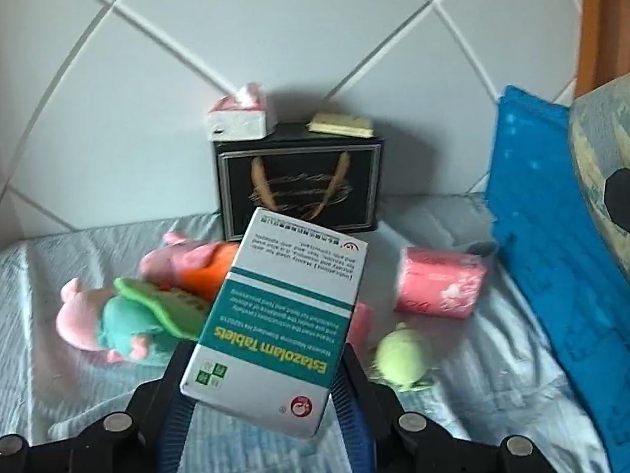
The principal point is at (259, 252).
[request] Using the camera axes x right, y down, z forward, what are the x, y, z coordinates of the small green plush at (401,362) in meters?
[reply] (0.161, 0.121, 0.392)
[request] Output the position of the pink pack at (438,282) relative to the camera: x, y, z in meters, axes x right, y down, z forward.
[reply] (0.239, 0.035, 0.459)
